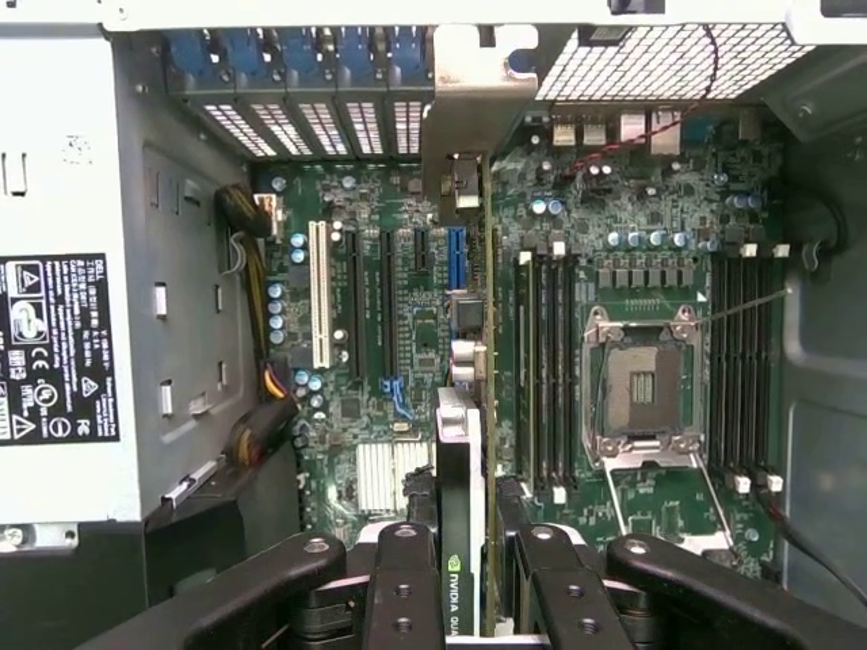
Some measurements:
For a person standing where the camera is and facing the same way, which hand, left or right, is nearer to the CPU socket at (x=642, y=402)?
Answer: right
Suppose the CPU socket at (x=642, y=402) and a cup placed at the exact middle of the image trade positions. Which way does the CPU socket at (x=642, y=402) travel, left or right?
Answer: left
